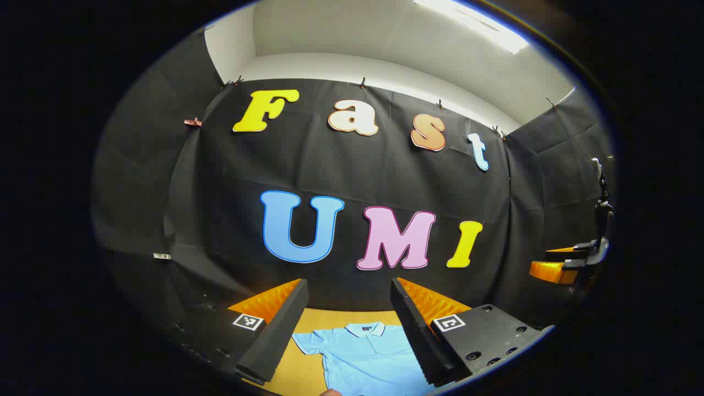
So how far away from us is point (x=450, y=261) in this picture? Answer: Looks like 31.5in.
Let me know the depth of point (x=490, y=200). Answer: I'd say 33.7in.
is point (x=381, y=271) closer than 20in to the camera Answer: No
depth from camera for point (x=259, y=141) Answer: The camera is 25.7in from point (x=259, y=141).
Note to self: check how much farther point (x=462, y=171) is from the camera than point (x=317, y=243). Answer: Looks like 6.7in.
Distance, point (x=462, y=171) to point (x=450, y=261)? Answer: 22.0in or so.
